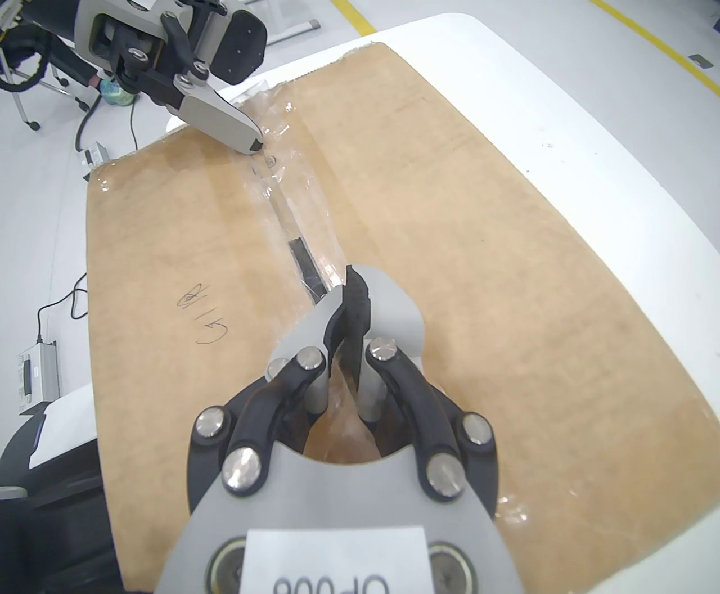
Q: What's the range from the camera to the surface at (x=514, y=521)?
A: Estimated at 8.1 cm.
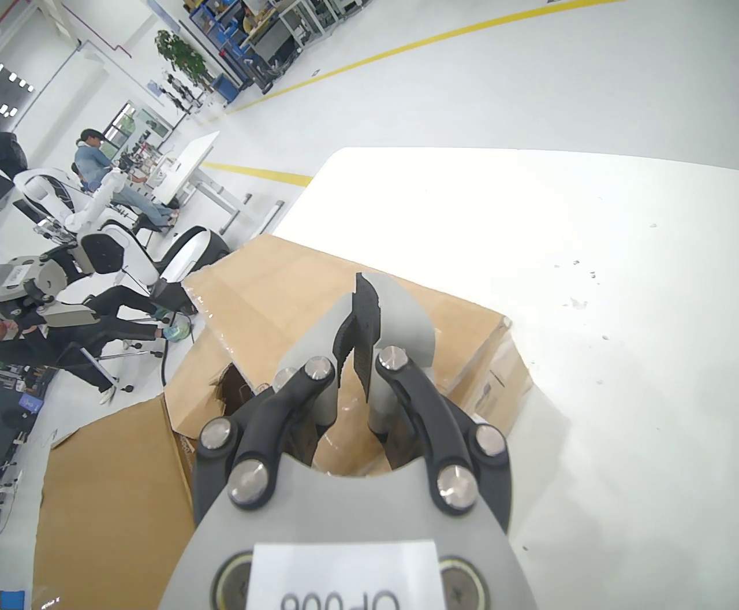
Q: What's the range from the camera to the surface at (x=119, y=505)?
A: Estimated at 21.5 cm.
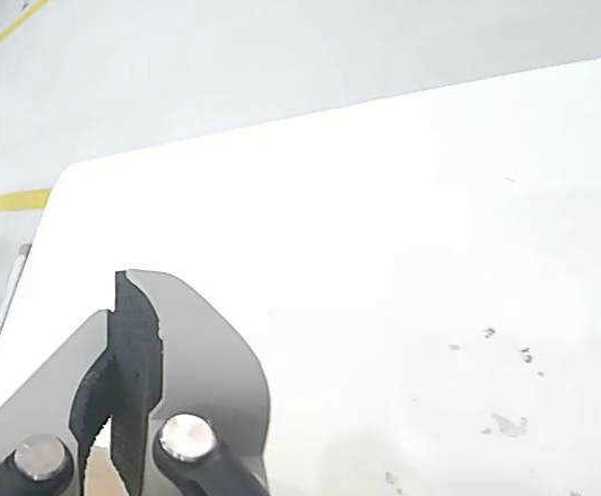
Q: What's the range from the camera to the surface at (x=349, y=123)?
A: Estimated at 42.5 cm.
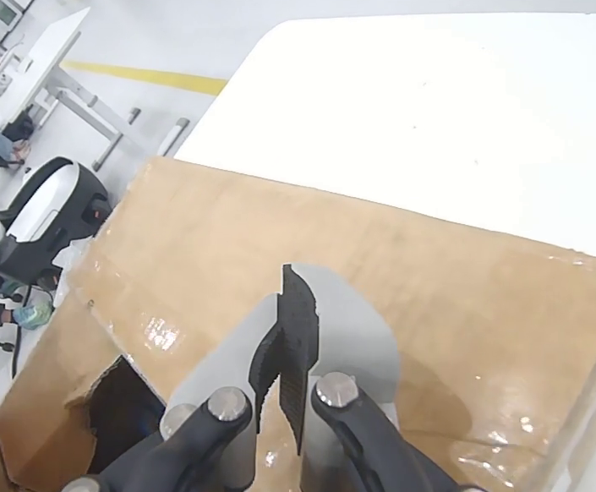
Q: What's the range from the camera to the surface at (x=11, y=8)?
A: Estimated at 562.9 cm.
